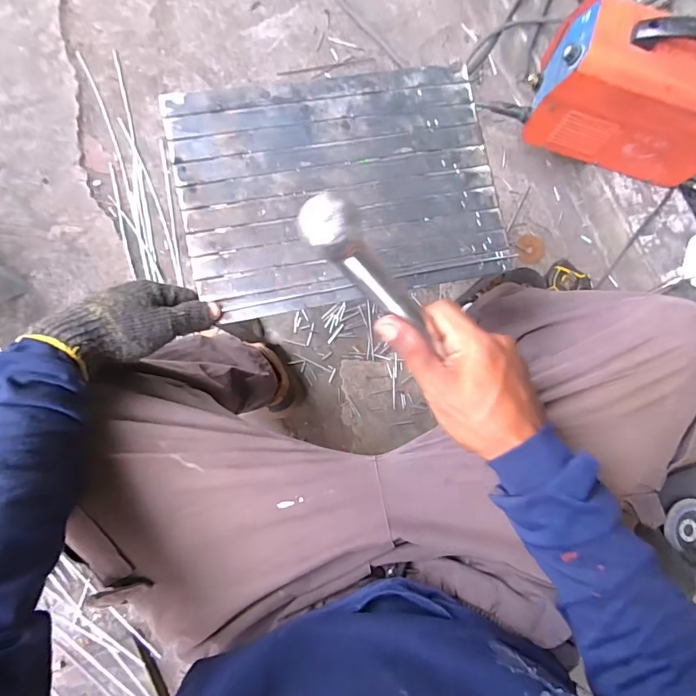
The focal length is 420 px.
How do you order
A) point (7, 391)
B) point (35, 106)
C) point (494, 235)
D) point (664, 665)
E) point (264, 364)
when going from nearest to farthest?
point (664, 665) < point (7, 391) < point (494, 235) < point (264, 364) < point (35, 106)

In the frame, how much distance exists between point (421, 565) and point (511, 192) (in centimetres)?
79.4

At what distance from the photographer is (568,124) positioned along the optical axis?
0.718 metres

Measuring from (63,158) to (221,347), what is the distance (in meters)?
0.550

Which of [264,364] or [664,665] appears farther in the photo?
[264,364]

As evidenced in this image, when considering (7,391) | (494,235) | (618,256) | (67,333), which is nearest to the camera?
(7,391)

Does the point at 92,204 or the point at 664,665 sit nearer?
the point at 664,665

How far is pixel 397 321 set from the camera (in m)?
0.294

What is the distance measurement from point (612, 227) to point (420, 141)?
0.566m

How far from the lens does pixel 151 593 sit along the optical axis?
372 millimetres

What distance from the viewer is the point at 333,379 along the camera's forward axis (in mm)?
843

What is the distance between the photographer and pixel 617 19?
598 millimetres

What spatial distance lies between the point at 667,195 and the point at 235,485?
3.085 feet

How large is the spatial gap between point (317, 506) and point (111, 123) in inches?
35.49

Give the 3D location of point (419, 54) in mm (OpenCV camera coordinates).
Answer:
(160, -633, 918)

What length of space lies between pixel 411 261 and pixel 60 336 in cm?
32.7

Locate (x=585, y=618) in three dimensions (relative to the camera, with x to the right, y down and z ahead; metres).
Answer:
(0.164, 0.186, 0.267)

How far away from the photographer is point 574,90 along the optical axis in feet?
2.132

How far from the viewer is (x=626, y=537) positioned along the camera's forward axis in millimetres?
263

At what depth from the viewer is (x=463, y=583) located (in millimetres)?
378

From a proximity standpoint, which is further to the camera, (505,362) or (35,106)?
(35,106)

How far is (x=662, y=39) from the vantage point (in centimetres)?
58.7

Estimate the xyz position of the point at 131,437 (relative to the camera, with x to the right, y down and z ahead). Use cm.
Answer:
(-18.2, 7.7, 37.5)
